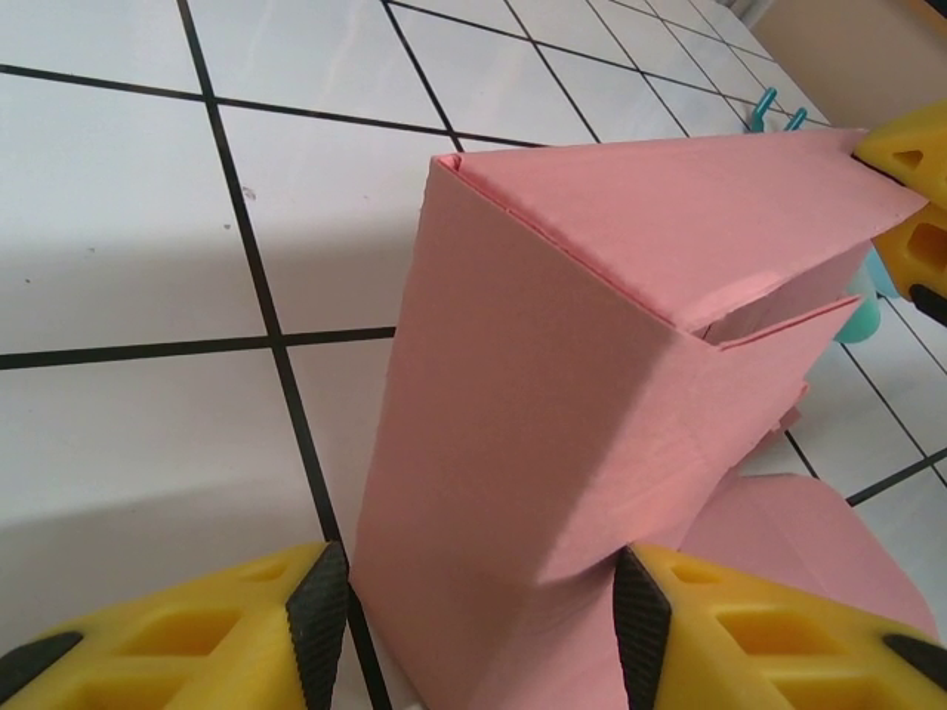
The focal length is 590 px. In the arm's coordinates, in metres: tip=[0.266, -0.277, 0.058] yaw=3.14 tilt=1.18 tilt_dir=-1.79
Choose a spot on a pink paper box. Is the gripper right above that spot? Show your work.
Pink paper box: at (619, 311)
Going straight down, the gripper lands at: (479, 571)
Offset right in the image ≈ -0.010 m (as if seen from straight overhead; perspective puts the point's pixel right of the landing spot)
Offset up in the image ≈ 0.011 m
Image right, in the arm's axes = (cos(yaw), sin(yaw)) = (cos(3.14), sin(3.14)) = (-1.000, 0.002)
Image up, in the arm's axes = (-sin(yaw), cos(yaw)) = (-0.002, -1.000)
Move = offset right × image right + offset up × image up = -0.010 × (-1.000, 0.002) + 0.011 × (-0.002, -1.000) = (0.010, -0.011) m
Target = tip + move = (0.266, -0.277) + (0.010, -0.011) = (0.276, -0.288) m
Distance to move = √(0.010² + (-0.011)²) = 0.015 m
Lined up (within 0.02 m)? 0.015 < 0.02, so yes
